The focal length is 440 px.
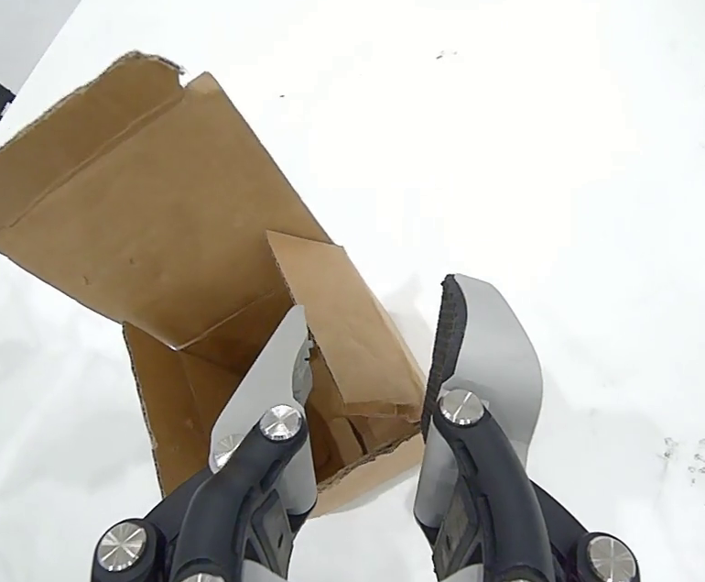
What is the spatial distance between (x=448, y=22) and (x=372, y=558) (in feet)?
1.05

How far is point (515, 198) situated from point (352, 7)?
0.637 feet

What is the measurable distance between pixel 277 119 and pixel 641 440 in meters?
0.29

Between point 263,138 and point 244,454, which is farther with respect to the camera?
point 263,138

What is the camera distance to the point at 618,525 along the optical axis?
0.18 m

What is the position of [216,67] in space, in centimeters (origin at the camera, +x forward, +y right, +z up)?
(34.2, -10.3, 16.6)

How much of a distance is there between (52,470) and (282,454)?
0.911ft

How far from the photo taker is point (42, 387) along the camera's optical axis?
30.3 centimetres

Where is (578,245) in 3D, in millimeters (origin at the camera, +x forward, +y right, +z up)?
(218, 115, 23)

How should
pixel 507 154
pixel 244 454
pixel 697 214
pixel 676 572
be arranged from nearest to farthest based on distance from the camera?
pixel 244 454, pixel 676 572, pixel 697 214, pixel 507 154

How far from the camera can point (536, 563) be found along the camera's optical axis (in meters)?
0.06

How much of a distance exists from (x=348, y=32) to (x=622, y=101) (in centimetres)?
18.8

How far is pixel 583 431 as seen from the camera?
192 mm

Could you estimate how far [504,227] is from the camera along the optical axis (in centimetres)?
23.4

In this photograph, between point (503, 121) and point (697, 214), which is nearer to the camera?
point (697, 214)

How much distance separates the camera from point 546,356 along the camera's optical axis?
0.681 ft

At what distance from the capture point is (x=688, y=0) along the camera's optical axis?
0.24 metres

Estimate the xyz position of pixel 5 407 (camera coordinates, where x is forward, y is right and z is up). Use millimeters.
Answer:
(309, -237, -80)

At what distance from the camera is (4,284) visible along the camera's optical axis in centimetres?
34.5

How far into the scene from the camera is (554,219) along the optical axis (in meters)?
0.23

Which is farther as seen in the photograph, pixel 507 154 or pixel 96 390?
pixel 96 390

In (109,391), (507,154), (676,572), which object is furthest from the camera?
(109,391)

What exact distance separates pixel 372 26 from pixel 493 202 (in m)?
0.16
